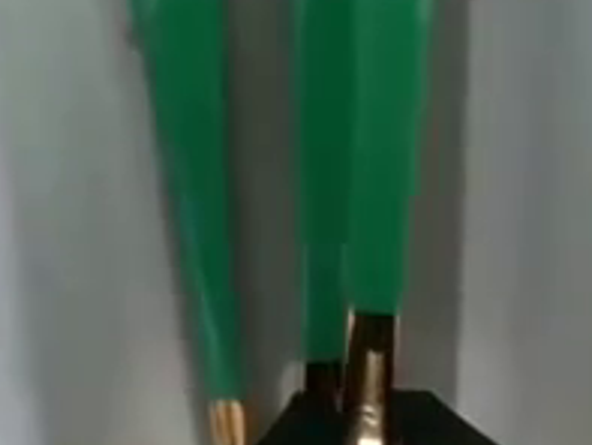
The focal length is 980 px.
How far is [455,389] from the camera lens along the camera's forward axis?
0.391ft

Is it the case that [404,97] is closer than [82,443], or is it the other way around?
[404,97]

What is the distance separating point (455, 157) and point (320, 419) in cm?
3.1

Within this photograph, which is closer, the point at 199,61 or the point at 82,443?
the point at 199,61

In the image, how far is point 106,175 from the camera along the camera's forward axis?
107 millimetres

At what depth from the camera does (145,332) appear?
0.116m

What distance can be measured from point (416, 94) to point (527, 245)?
0.076 ft

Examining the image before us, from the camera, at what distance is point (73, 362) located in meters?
0.114

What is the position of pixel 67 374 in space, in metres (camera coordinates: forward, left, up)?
(0.114, 0.027, -0.018)

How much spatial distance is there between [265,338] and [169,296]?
0.041 feet

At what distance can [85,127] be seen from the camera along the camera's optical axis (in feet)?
0.341

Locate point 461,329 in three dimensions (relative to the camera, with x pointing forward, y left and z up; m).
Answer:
(0.115, -0.019, -0.013)

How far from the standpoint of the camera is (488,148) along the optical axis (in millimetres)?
105

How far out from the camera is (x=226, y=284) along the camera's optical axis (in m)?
0.108

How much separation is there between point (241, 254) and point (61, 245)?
20 mm

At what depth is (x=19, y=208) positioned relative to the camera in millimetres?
102

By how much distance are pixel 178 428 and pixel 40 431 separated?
1.8 centimetres

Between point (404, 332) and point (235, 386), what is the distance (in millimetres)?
21

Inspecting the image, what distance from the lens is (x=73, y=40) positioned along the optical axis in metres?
0.099

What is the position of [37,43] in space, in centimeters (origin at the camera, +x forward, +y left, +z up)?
(9.7, 2.6, 1.8)
